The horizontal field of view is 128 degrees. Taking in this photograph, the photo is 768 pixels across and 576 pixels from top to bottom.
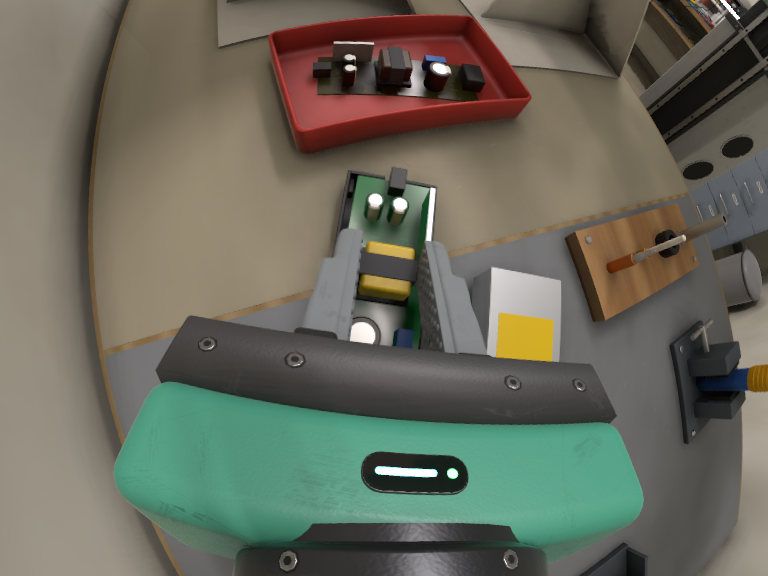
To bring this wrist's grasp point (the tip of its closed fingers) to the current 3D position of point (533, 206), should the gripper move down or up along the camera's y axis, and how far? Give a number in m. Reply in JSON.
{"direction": "up", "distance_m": 0.046}

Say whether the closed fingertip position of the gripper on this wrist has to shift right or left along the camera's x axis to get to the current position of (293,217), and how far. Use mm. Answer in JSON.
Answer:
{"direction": "left", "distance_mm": 61}

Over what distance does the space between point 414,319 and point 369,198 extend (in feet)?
0.22

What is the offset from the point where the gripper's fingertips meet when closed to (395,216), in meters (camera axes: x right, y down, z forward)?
(0.003, -0.021, 0.014)

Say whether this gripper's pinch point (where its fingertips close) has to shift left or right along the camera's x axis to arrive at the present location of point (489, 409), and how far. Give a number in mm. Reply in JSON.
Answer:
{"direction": "right", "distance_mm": 20}

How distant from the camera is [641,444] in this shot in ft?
0.72

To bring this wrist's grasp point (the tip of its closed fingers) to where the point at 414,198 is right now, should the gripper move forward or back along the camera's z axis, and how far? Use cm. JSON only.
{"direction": "forward", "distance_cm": 3.2}

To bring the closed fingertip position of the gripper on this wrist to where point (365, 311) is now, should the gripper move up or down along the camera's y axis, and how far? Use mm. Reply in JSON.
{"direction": "down", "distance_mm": 29}

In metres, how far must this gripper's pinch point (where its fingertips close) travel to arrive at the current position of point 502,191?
0.13

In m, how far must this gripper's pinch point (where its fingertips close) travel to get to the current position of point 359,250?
0.03

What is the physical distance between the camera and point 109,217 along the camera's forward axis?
19.1 cm

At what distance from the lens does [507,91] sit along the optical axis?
254mm

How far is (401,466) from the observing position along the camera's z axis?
54 mm

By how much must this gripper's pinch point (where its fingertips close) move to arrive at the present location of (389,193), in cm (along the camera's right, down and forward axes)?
(0.0, -3.7, 2.8)

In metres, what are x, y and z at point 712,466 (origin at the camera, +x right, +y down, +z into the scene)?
(0.383, 0.208, 0.229)

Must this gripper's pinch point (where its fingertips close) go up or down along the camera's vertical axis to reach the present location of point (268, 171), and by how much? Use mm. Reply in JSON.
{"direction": "up", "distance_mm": 62}

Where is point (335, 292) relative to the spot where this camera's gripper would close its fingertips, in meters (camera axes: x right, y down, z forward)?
(-0.019, 0.018, -0.050)

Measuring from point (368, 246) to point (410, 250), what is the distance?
0.067ft

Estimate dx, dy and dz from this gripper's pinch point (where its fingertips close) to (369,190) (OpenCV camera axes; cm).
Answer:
(-1.1, -4.0, 2.9)

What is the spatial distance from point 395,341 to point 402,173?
0.09m
